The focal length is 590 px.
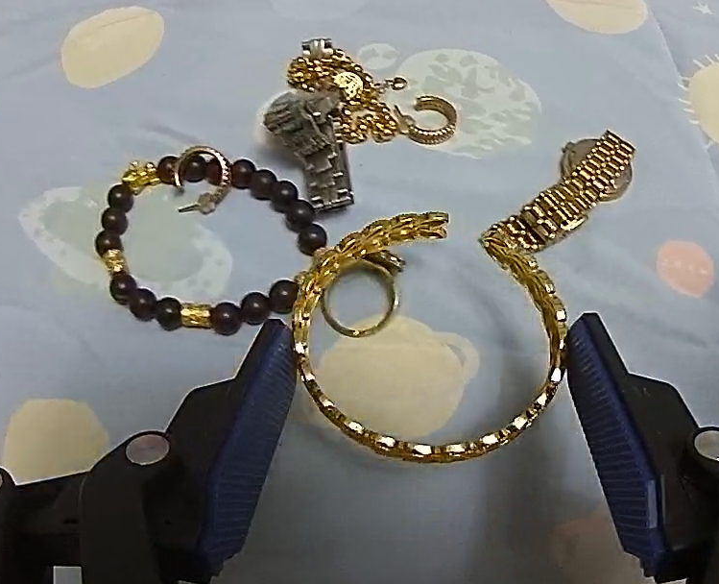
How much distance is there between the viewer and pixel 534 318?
5.97 inches

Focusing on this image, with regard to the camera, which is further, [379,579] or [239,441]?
[379,579]

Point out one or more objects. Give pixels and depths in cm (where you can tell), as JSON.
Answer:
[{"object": "gold bangle", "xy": [433, 443]}, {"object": "silver watch", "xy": [313, 140], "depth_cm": 16.9}, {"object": "gold ring", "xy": [361, 304]}, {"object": "dark bead bracelet", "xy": [203, 246]}, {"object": "gold watch", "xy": [567, 193], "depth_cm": 16.6}]

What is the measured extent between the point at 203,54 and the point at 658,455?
0.631 ft

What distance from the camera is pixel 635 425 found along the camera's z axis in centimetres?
8.2

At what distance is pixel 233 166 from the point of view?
0.170 m

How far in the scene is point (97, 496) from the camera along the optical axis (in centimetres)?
7.3

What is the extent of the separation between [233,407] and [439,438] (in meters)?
0.060

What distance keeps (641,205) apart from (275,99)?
0.123 m

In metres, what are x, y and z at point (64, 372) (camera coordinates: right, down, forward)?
(-0.079, 0.024, 0.146)

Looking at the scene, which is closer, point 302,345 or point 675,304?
point 302,345

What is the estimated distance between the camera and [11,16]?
215mm

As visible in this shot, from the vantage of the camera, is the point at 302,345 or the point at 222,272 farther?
the point at 222,272

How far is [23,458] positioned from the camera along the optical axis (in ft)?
0.440

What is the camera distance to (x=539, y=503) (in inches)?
5.12

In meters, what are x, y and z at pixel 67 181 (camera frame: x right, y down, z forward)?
(-0.095, -0.032, 0.174)

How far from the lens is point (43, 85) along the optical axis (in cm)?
19.5

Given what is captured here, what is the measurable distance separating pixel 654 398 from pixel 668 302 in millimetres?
77
